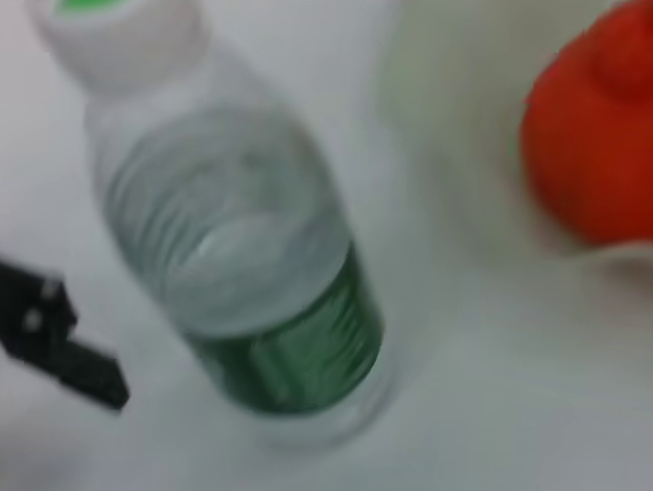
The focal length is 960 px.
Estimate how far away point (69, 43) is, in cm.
18.9
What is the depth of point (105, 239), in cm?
38.8
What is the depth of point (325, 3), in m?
0.441
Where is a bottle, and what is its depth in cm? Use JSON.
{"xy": [215, 188], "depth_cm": 22.5}
